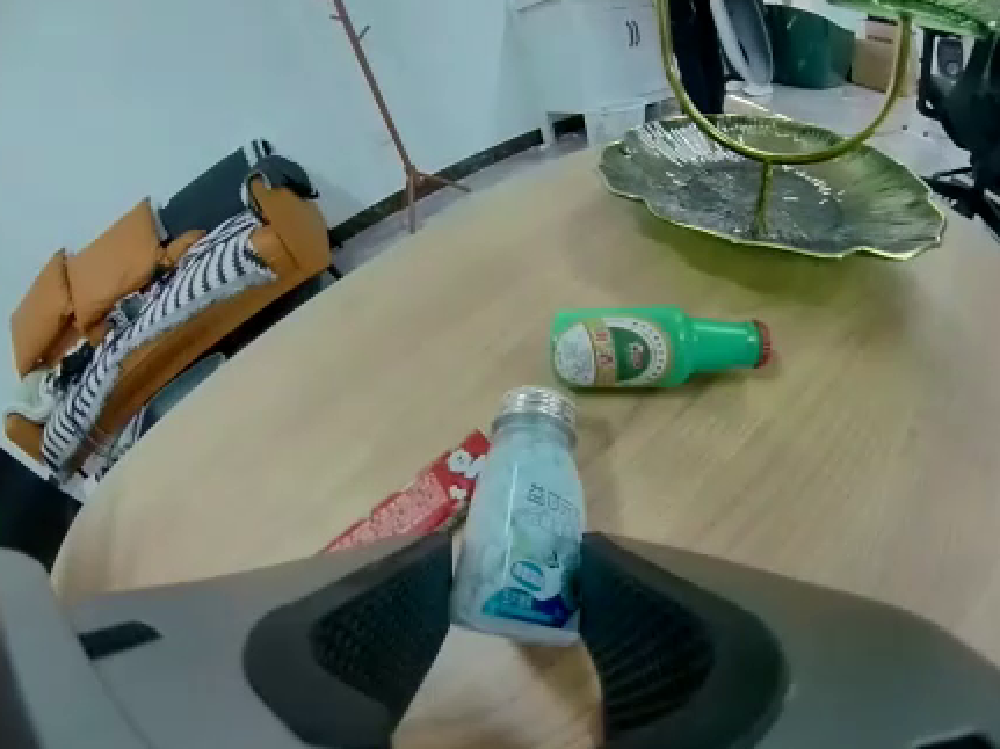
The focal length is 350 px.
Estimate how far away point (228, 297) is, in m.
0.988
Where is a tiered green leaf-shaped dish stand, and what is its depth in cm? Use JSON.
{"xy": [778, 186], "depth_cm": 21.5}
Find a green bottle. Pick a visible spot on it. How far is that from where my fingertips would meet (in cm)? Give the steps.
Where the fingertips would meet: at (496, 530), depth ~ 10.7 cm
Green bottle: at (650, 344), depth ~ 13.4 cm
Forward = object depth - fingertip depth = 13.4 - 10.7 = 2.7 cm
Right of the fingertips ~ 6.0 cm
Down from the fingertips ~ -6.1 cm
Distance = sqrt(forward**2 + right**2 + down**2) = sqrt(2.7**2 + 6.0**2 + (-6.1)**2) = 9.0 cm
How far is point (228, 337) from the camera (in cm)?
125.1
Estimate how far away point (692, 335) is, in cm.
13.4
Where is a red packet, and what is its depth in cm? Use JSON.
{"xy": [402, 506], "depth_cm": 13.8}
